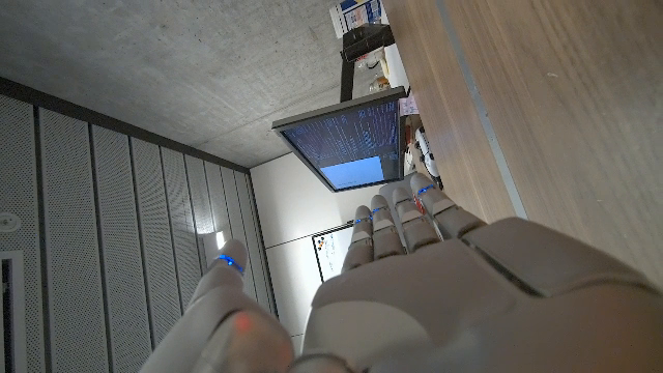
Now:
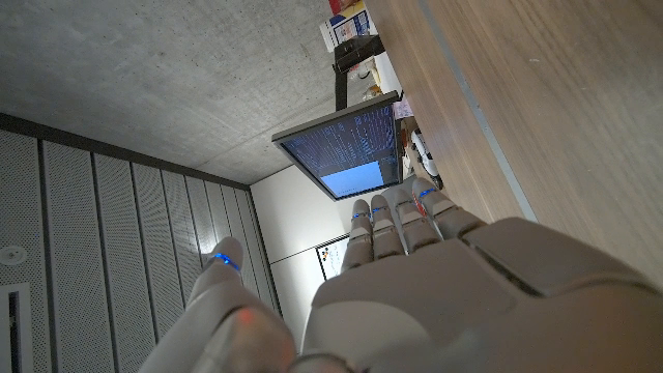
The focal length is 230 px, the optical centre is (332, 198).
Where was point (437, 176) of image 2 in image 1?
[438, 177]
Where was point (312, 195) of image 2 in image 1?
[311, 183]
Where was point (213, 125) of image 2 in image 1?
[215, 105]
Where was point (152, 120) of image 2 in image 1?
[152, 95]
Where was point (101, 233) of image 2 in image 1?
[96, 207]
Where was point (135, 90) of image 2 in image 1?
[135, 63]
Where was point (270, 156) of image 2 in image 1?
[272, 141]
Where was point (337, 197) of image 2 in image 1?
[336, 189]
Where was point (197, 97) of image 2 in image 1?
[199, 75]
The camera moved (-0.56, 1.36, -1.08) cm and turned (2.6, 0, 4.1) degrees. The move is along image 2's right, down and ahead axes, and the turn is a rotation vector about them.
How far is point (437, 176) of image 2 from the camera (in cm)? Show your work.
In image 1: (438, 177)
Lens distortion: small
Corrected for the turn = (438, 177) rotated by (-2.6, 0, -4.1) degrees = (436, 180)
Parallax in y = 180 - 176 = 4 px, too small to triangulate
Estimated depth ≈ 77.9 cm
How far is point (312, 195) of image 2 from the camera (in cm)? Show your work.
In image 1: (311, 183)
Lens distortion: small
Corrected for the turn = (311, 183) rotated by (-2.6, 0, -4.1) degrees = (310, 195)
Parallax in x = 310 - 312 = -2 px, too small to triangulate
Estimated depth ≈ 244.3 cm
